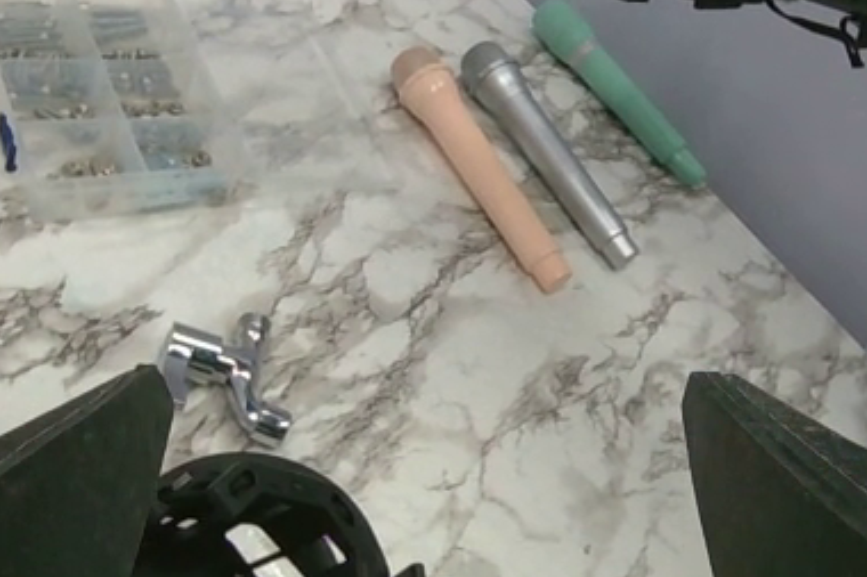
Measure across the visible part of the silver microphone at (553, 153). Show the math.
True size ≈ 23.1 cm
Endpoints: (470, 49), (636, 255)
Size in the image = √((636 − 470)² + (255 − 49)²) = 265 px
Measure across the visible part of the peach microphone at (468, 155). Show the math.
True size ≈ 23.1 cm
Endpoints: (404, 52), (552, 290)
Size in the image = √((552 − 404)² + (290 − 52)²) = 280 px
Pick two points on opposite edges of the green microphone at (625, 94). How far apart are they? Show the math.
True size ≈ 23.3 cm
Endpoints: (540, 7), (704, 175)
Size in the image = √((704 − 540)² + (175 − 7)²) = 235 px
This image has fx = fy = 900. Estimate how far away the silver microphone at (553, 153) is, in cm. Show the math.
Depth = focal length × true size / size in the image = 900 × 23.1 / 265 = 78.5 cm
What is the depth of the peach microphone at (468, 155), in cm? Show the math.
Depth = focal length × true size / size in the image = 900 × 23.1 / 280 = 74.2 cm
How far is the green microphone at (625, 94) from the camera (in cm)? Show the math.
Depth = focal length × true size / size in the image = 900 × 23.3 / 235 = 89.2 cm
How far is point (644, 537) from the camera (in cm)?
59.3
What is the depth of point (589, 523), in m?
0.581
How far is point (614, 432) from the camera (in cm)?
63.8
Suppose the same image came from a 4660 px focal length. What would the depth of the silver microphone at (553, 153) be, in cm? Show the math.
Depth = focal length × true size / size in the image = 4660 × 23.1 / 265 = 406.2 cm
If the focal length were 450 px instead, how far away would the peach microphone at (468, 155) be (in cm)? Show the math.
Depth = focal length × true size / size in the image = 450 × 23.1 / 280 = 37.1 cm
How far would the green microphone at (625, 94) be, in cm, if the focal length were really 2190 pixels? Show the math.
Depth = focal length × true size / size in the image = 2190 × 23.3 / 235 = 217.1 cm
